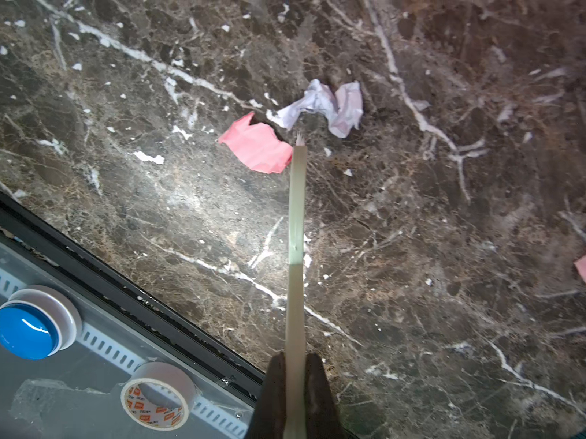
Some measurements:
What's the spatial distance between the spot at pixel (x=455, y=240) and the spot at pixel (x=256, y=240), in inches?
Around 8.4 inches, point to point.
Using depth, how far is the spot at pixel (x=486, y=361) from the spot at pixel (x=214, y=224), in inches?
14.4 inches or so.
is the camera less than 20 inches away from the spot at pixel (x=455, y=240)
Return a boolean.
True
Work out how far the spot at pixel (x=100, y=260) is from the spot at pixel (x=166, y=243). [inches]
Close to 3.5 inches.
Is the spot at pixel (x=100, y=260) more than 5 inches from where the picture was taken? Return a boolean.
True
